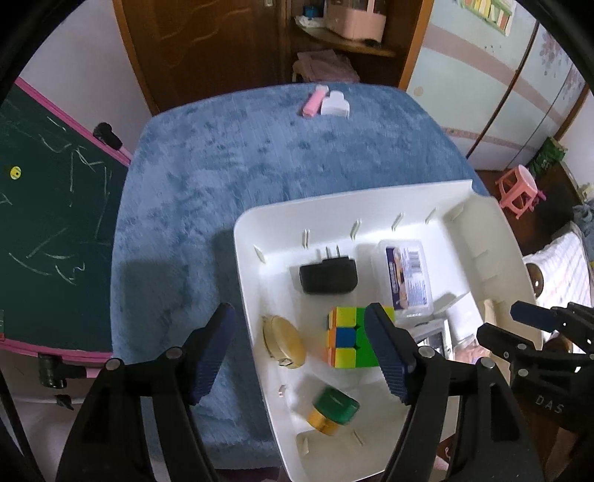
### Quick one: depth of the spot at <313, 355>? Use a full sentence.
In this image, the depth of the spot at <313, 355> is roughly 21.2 centimeters.

### Say whether the cube seen at <352, 337> is located less than 9 centimeters from the camera that shot this.
No.

### Seen from the camera, which is farther off, the spot at <415, 273> or the spot at <414, 380>? Use a full sentence.
For the spot at <415, 273> versus the spot at <414, 380>, the deeper object is the spot at <415, 273>.

### How much further from the camera does the spot at <410, 179> appear to be than the spot at <337, 414>? Use a full sentence.
The front-to-back separation from the spot at <337, 414> back to the spot at <410, 179> is 15.5 centimeters.

